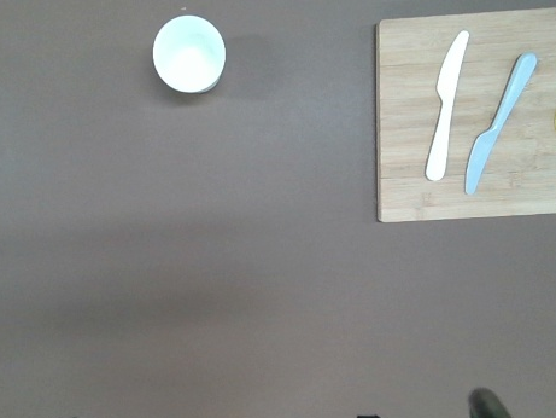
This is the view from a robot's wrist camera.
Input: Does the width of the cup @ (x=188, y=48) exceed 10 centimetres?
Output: no
